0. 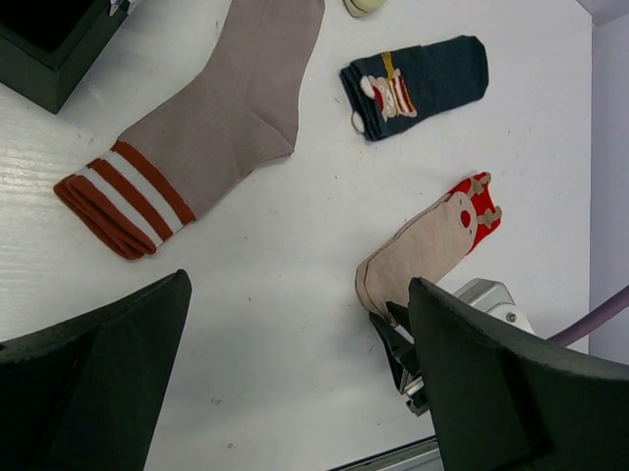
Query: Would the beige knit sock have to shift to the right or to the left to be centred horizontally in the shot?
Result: Left.
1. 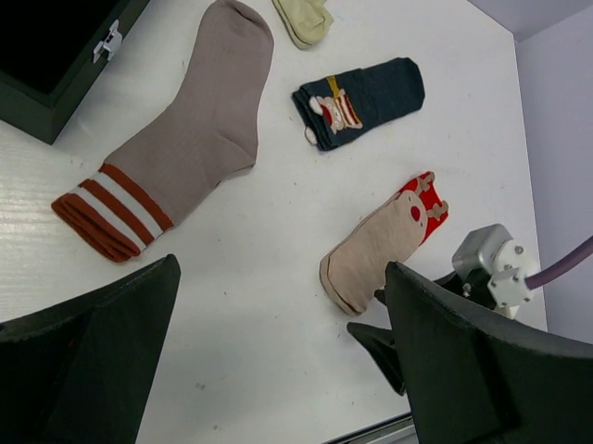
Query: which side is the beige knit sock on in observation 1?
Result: Left.
